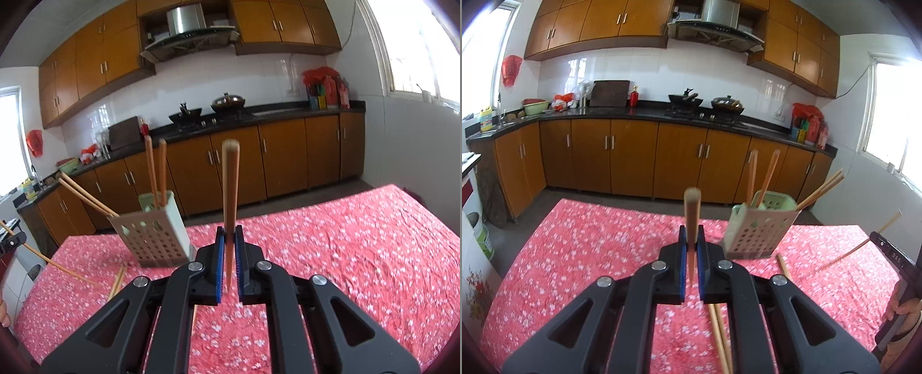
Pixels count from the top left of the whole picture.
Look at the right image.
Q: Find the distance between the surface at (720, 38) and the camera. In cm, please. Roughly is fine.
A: The camera is 115 centimeters from the surface at (720, 38).
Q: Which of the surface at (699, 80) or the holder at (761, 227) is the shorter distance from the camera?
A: The holder at (761, 227), it seems.
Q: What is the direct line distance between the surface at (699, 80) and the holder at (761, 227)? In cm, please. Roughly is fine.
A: It comes to 173 centimeters.
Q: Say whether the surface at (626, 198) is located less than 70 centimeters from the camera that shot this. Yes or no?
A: no
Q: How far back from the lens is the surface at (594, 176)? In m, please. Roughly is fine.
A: It's about 1.38 meters away.
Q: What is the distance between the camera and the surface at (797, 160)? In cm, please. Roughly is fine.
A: It's roughly 149 centimeters from the lens.
